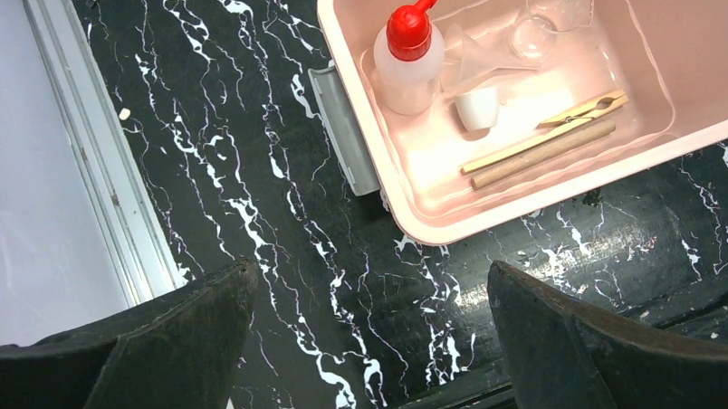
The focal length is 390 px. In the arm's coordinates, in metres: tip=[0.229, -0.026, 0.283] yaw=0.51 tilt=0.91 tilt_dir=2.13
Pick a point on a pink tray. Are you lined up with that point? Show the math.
Pink tray: pixel (675, 50)
Spot straight below the gripper: (389, 244)
Gap right in the image ≈ 0.250 m
Gap up in the image ≈ 0.172 m
Image right, in the arm's axes = (cos(yaw), sin(yaw)) = (cos(0.51), sin(0.51)) = (0.873, 0.488)
Image up, in the arm's axes = (-sin(yaw), cos(yaw)) = (-0.488, 0.873)
Move = gap right · image right + gap up · image up = 0.250 · (0.873, 0.488) + 0.172 · (-0.488, 0.873) = (0.134, 0.272) m
New position = tip + move = (0.229, -0.026) + (0.134, 0.272) = (0.363, 0.246) m
Length of the move = √(0.134² + 0.272²) = 0.303 m
Lined up (within 0.02 m)? 0.303 ≥ 0.02, so no
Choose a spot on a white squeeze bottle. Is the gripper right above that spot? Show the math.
White squeeze bottle: pixel (408, 47)
Spot straight below the gripper: (389, 244)
Gap right in the image ≈ 0.017 m
Gap up in the image ≈ 0.150 m
Image right, in the arm's axes = (cos(yaw), sin(yaw)) = (cos(0.51), sin(0.51)) = (0.873, 0.488)
Image up, in the arm's axes = (-sin(yaw), cos(yaw)) = (-0.488, 0.873)
Move = gap right · image right + gap up · image up = 0.017 · (0.873, 0.488) + 0.150 · (-0.488, 0.873) = (-0.058, 0.139) m
New position = tip + move = (0.229, -0.026) + (-0.058, 0.139) = (0.171, 0.113) m
Length of the move = √((-0.058)² + 0.139²) = 0.151 m
Lined up (within 0.02 m)? 0.151 ≥ 0.02, so no
